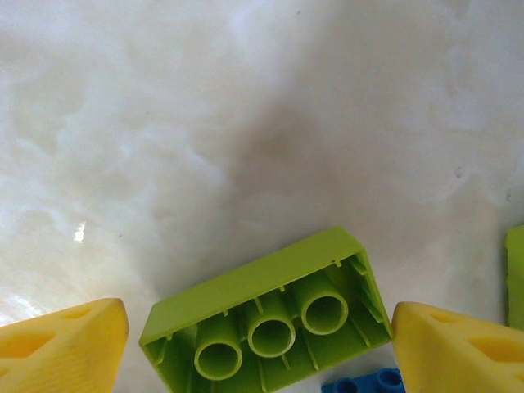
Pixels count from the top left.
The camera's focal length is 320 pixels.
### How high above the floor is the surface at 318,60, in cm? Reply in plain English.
It's 0.0 cm up.

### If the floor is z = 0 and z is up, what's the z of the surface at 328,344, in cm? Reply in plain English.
It's 1.6 cm up.

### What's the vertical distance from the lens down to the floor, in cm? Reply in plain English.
The camera is at 9.8 cm.

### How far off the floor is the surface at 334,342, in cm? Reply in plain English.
Its height is 1.6 cm.

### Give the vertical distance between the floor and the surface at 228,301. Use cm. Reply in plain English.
Its height is 1.8 cm.

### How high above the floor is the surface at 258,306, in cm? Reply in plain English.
It's 1.7 cm up.

